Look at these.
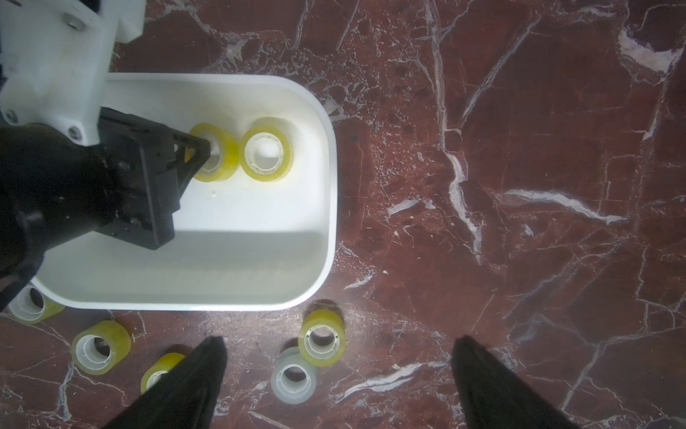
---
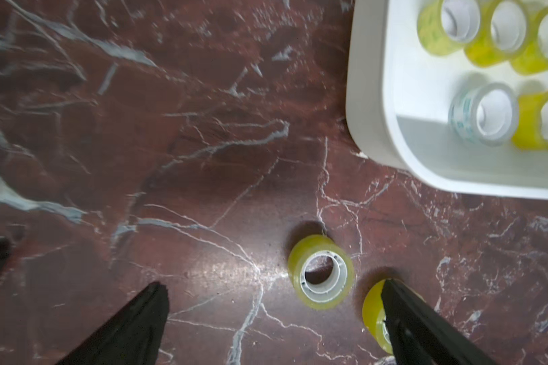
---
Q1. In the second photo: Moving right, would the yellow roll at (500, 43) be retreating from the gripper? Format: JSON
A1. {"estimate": true}

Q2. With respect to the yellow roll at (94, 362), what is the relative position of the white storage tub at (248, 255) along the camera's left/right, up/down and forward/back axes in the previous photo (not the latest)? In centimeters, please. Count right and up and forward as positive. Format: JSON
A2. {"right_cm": 16, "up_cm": 10, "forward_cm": 0}

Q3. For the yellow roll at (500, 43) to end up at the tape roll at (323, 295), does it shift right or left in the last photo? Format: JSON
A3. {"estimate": "left"}

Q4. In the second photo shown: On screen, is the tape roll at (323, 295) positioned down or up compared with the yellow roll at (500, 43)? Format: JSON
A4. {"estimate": "down"}

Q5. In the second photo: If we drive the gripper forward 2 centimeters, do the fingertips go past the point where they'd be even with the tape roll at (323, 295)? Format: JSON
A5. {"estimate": false}

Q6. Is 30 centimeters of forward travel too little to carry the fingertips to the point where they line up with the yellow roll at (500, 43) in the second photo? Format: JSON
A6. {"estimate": false}

